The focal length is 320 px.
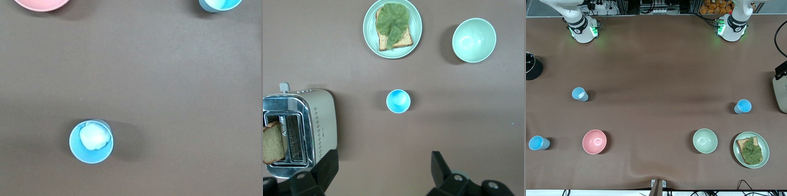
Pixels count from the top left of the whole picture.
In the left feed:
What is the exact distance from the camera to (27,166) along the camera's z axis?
26.09 inches

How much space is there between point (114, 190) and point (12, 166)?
0.215 metres

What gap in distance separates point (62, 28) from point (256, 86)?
39.6 cm

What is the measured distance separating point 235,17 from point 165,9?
137 mm

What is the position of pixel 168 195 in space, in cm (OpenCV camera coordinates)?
(8.0, 20.3, 65.5)

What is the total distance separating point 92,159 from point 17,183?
0.192 metres

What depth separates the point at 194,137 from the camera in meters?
0.639

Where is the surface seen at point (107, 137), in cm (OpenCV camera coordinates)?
(-4.4, 7.6, 62.9)

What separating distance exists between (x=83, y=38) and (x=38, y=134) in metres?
0.213

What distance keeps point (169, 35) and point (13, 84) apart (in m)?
0.321

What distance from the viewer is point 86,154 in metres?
0.605

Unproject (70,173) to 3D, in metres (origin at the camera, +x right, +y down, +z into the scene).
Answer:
(-0.122, 0.155, 0.660)

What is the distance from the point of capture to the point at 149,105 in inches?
25.10

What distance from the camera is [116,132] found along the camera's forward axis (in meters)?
0.647

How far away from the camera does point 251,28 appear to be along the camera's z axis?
2.009ft

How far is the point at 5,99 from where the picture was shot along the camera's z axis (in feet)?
2.133

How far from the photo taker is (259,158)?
25.08 inches

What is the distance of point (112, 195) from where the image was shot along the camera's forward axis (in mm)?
661

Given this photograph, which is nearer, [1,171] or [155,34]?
[155,34]

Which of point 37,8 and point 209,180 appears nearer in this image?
point 37,8
